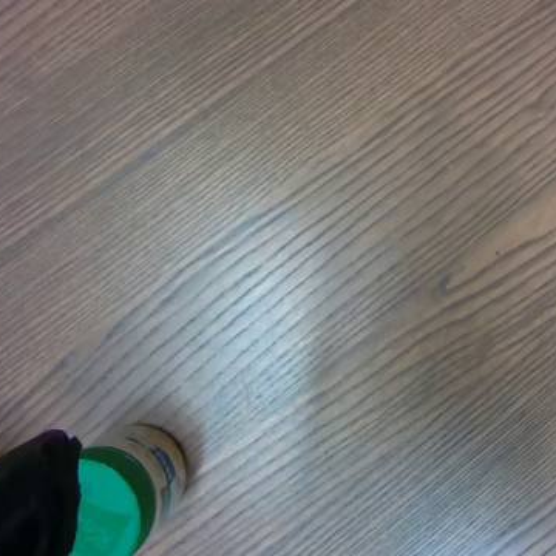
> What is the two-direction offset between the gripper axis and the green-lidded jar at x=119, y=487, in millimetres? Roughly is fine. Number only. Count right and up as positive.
[-119, -140]
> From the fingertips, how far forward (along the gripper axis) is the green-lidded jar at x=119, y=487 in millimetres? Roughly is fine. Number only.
120
